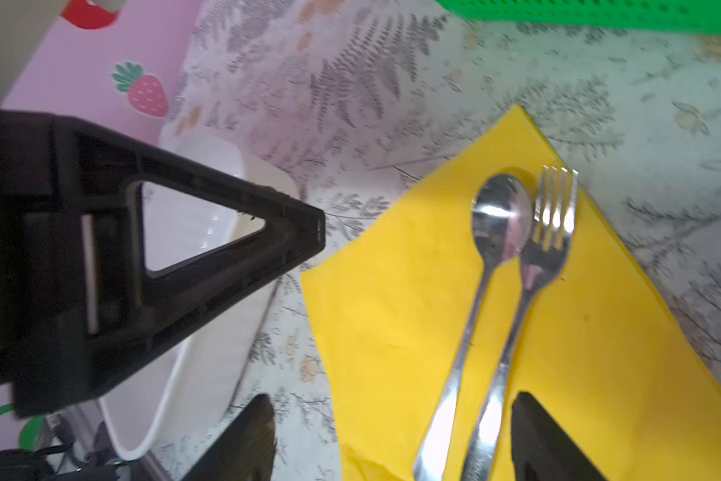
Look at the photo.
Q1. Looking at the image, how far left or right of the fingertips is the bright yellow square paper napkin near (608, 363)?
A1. right: 96 millimetres

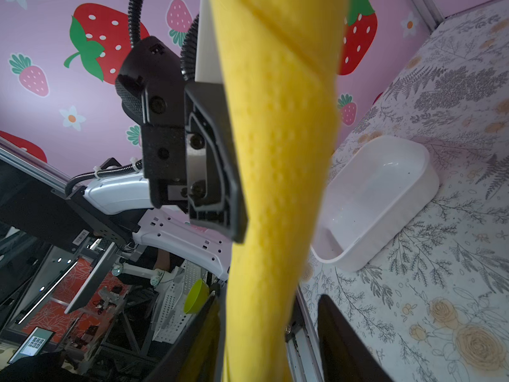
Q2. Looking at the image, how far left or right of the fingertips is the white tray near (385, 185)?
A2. right: 239 millimetres

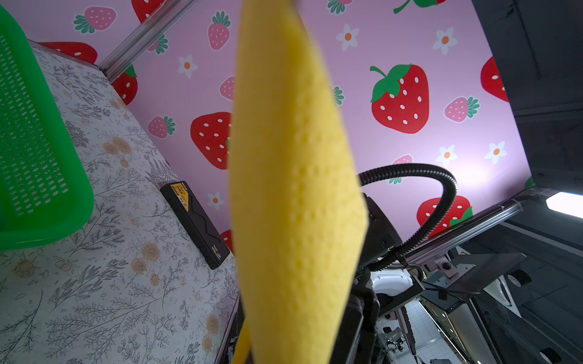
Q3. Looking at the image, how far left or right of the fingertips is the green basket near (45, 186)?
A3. left: 300 millimetres

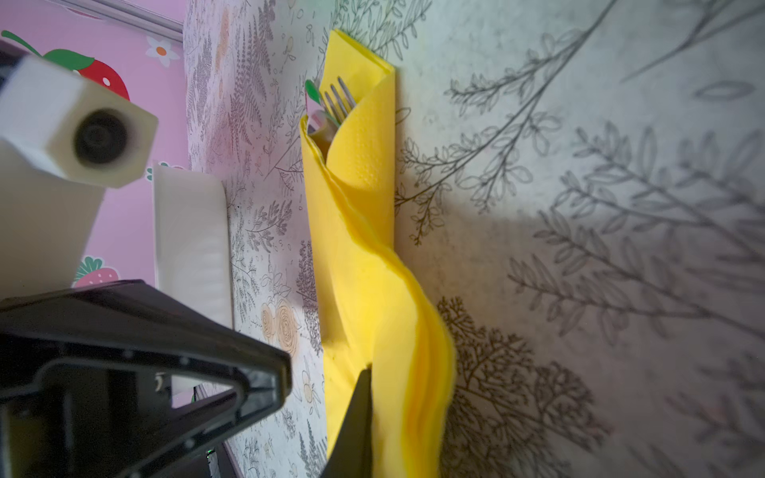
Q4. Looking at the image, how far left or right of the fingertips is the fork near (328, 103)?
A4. left: 21 millimetres

